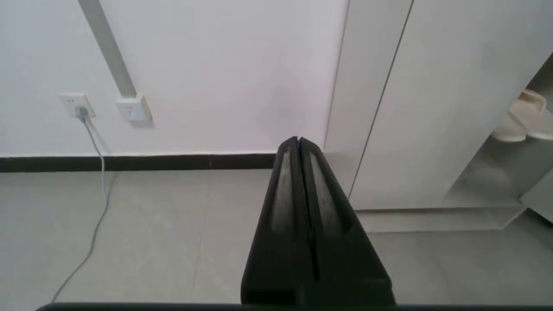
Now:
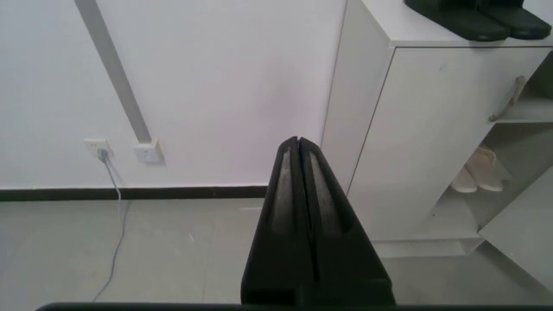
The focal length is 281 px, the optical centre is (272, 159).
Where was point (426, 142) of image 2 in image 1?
[473, 55]
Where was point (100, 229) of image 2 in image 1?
[81, 202]
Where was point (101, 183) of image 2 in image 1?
[83, 150]
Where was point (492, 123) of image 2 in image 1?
out of view
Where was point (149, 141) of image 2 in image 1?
[134, 95]
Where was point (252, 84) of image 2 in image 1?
[252, 17]
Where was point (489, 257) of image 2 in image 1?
[528, 232]
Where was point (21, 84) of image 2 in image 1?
out of view
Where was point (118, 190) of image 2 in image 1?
[103, 159]
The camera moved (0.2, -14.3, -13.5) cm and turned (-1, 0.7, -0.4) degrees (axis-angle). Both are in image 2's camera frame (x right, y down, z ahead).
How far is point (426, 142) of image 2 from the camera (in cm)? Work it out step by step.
In image 1: (473, 55)
Lens distortion: small
With the camera's turn undone = (473, 55) rotated by (1, -0.7, 0.4) degrees = (470, 52)
Disparity in y = 52 - 142 = -90 px
Pixels from centre = 52 - 159 = -107 px
Depth = (focal length * move down - pixels from centre * move ahead) / disparity = (281 * (-14.3) - (-107) * (-13.5)) / (-90) = (-4018.3 - 1444.5) / (-90) = -5462.8 / (-90) = 60.7 cm
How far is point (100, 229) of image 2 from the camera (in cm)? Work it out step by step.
In image 1: (81, 202)
Lens distortion: small
With the camera's turn undone = (81, 202) rotated by (1, -0.7, 0.4) degrees = (76, 196)
Disparity in y = 196 - 229 = -33 px
Pixels from centre = 196 - 159 = 37 px
Depth = (focal length * move down - pixels from centre * move ahead) / disparity = (281 * (-14.3) - 37 * (-13.5)) / (-33) = (-4018.3 - (-499.5)) / (-33) = -3518.8 / (-33) = 106.6 cm
